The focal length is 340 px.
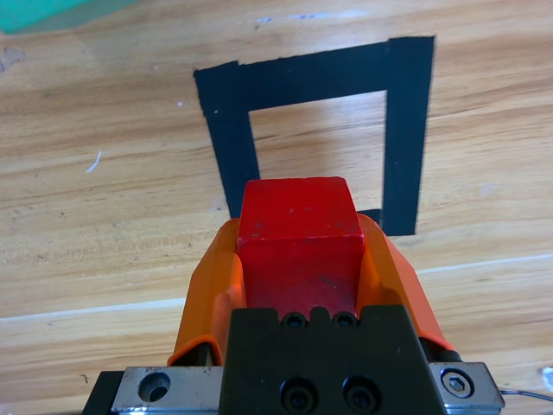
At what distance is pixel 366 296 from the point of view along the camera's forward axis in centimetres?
10.6

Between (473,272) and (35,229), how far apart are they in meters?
0.258

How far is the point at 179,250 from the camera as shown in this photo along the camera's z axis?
0.195 meters

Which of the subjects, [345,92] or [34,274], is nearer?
[345,92]

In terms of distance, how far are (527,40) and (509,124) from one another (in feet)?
0.119

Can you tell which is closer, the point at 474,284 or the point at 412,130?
the point at 412,130

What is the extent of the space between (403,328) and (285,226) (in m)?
0.048

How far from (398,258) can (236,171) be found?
3.66 inches

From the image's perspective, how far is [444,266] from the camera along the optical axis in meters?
0.206

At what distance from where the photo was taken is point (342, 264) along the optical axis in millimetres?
109

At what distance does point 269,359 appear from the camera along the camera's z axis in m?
0.068

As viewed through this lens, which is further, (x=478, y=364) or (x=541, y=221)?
(x=541, y=221)

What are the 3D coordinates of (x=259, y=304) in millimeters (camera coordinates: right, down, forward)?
(-6, 33, 118)

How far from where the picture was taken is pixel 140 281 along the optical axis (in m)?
0.207

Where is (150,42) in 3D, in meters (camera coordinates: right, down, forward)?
(-0.052, -0.069, 0.139)

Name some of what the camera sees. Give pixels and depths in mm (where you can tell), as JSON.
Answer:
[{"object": "rectangle", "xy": [405, 130], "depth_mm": 161}, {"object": "red cube", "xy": [298, 238], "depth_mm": 105}, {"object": "green cube", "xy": [52, 11]}]

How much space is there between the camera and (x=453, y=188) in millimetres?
178

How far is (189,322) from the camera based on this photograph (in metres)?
0.090
